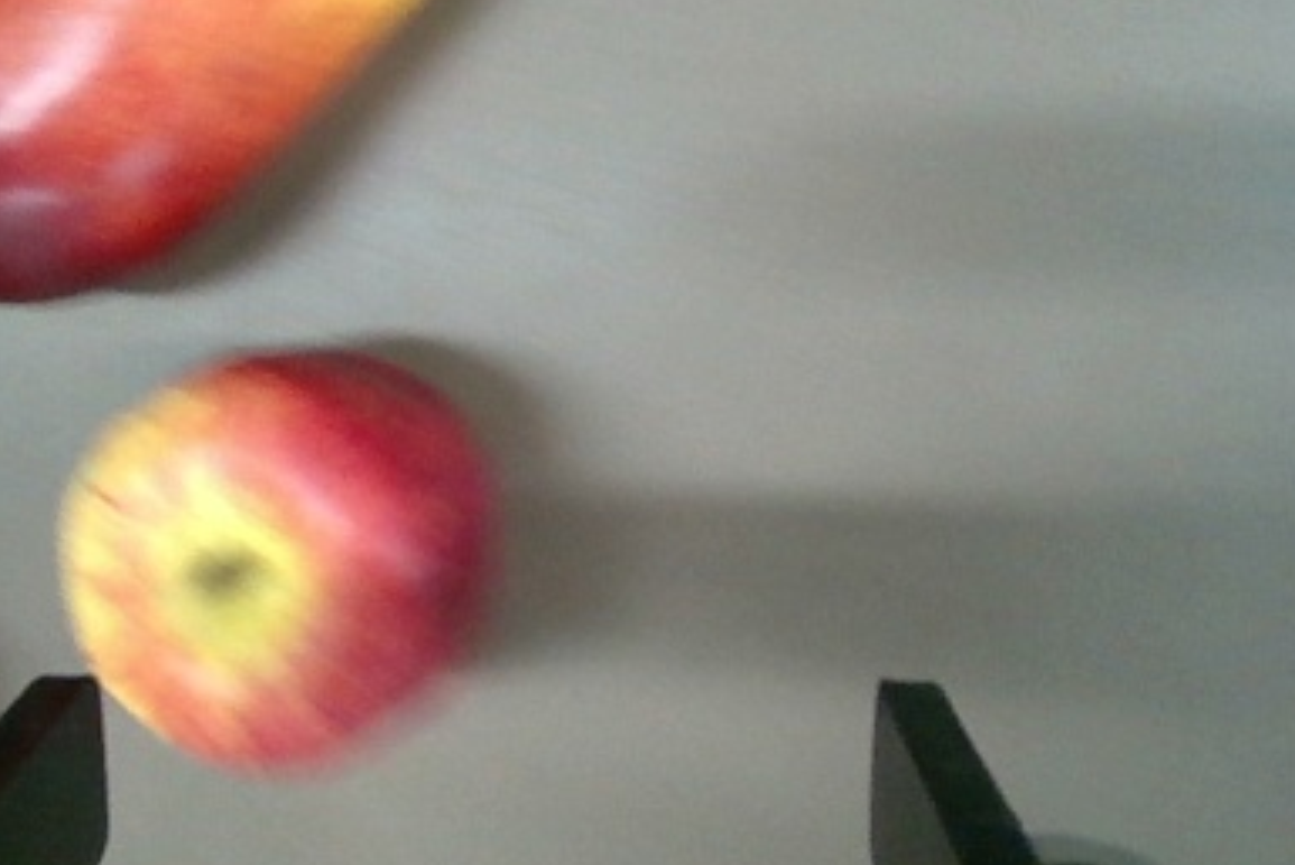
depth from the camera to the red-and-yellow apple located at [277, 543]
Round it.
Approximately 8 inches.

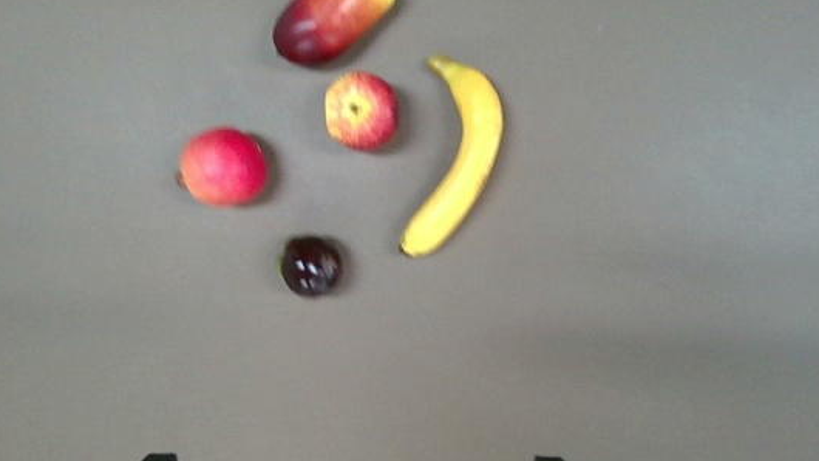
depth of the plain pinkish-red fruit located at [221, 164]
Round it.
Approximately 21 inches.

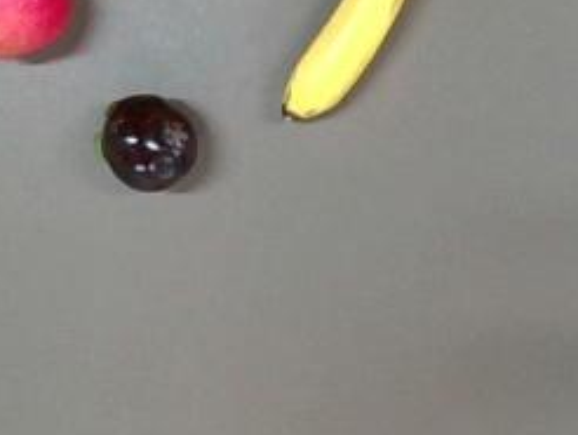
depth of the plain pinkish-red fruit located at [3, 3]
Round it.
Approximately 21 inches.

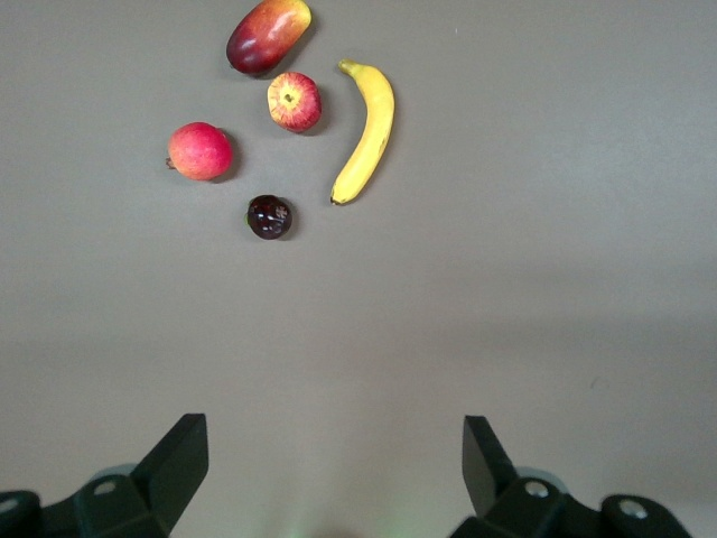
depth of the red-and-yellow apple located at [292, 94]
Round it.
Approximately 21 inches.

